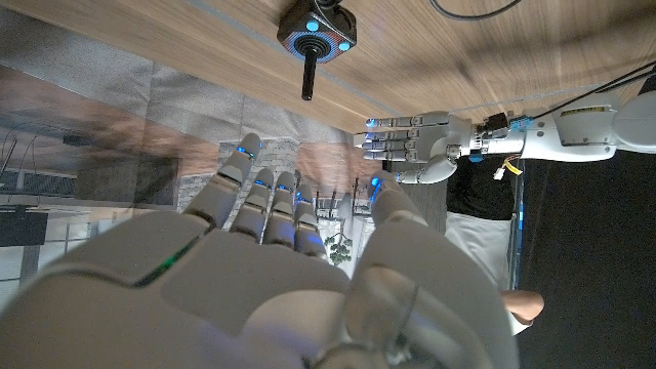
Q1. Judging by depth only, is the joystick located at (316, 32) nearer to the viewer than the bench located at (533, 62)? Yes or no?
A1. Yes

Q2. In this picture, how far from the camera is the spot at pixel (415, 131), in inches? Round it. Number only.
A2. 18

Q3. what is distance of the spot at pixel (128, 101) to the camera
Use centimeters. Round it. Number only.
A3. 49

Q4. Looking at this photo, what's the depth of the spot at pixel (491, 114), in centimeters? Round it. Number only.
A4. 63

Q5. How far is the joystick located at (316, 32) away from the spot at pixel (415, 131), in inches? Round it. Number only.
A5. 10

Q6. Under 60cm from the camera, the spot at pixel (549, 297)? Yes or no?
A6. No

